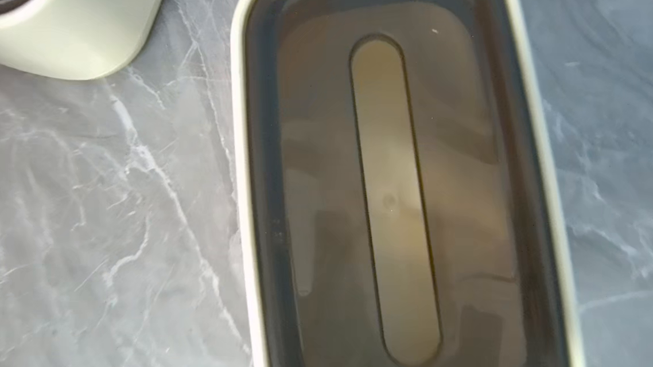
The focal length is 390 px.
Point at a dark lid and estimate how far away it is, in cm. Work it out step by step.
Position in the image: (411, 294)
Opposite edges: (255, 233), (542, 193)
Span in the image = √((542 − 255)² + (233 − 193)²) = 290 px
Physical span ≈ 10.8 cm
Distance = focal length × physical span / span in the image = 390 × 10.8 / 290 = 14.5 cm
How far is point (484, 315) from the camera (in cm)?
14.1
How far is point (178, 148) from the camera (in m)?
0.226
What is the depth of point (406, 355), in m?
0.141
